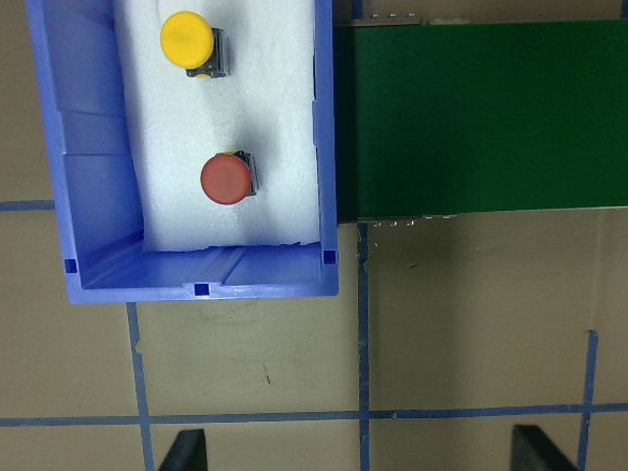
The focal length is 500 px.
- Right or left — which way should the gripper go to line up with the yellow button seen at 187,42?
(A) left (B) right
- A
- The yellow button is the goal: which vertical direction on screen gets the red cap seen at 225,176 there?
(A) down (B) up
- B
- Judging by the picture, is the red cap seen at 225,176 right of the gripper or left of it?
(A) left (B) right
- A
